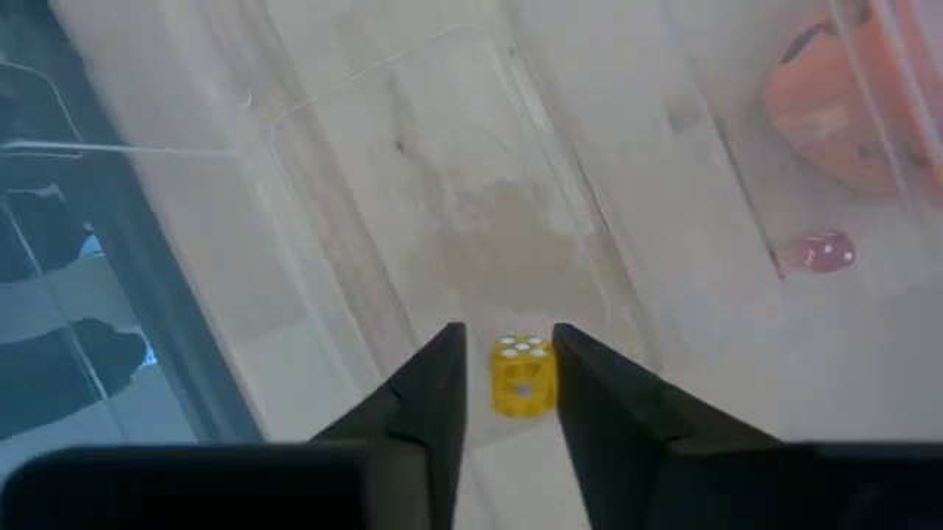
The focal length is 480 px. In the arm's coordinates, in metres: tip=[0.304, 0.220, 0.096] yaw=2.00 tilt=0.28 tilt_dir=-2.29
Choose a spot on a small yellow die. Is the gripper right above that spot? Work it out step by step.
Small yellow die: pixel (522, 374)
Spot straight below the gripper: (522, 280)
Gap right in the picture ≈ 0.002 m
Gap up in the picture ≈ -0.006 m
Picture right, in the arm's axes = (cos(yaw), sin(yaw)) = (cos(2.00), sin(2.00)) = (-0.416, 0.909)
Picture up, in the arm's axes = (-sin(yaw), cos(yaw)) = (-0.909, -0.416)
Move = gap right * picture right + gap up * picture up = 0.002 * (-0.416, 0.909) + (-0.006) * (-0.909, -0.416) = (0.005, 0.004) m
New position = tip + move = (0.304, 0.220) + (0.005, 0.004) = (0.309, 0.224) m
Length of the move = sqrt(0.005^2 + 0.004^2) = 0.006 m
Lined up (within 0.02 m)? 0.006 < 0.02, so yes
